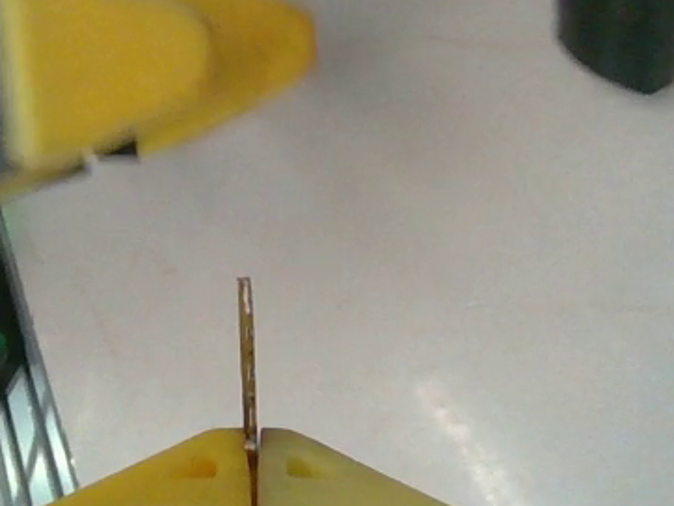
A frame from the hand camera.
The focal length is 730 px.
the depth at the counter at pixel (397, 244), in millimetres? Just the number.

225

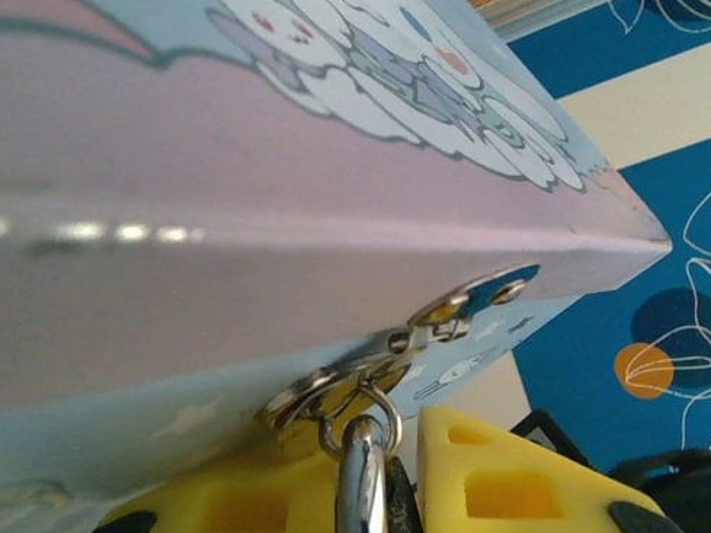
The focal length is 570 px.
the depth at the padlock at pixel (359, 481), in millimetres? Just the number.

62

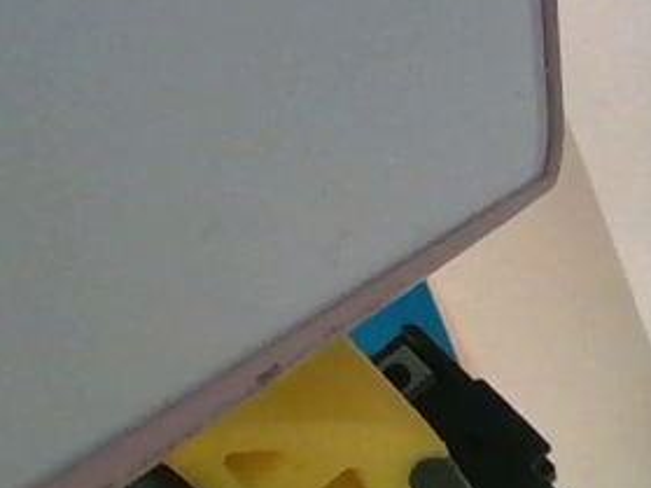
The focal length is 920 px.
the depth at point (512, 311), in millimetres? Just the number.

695

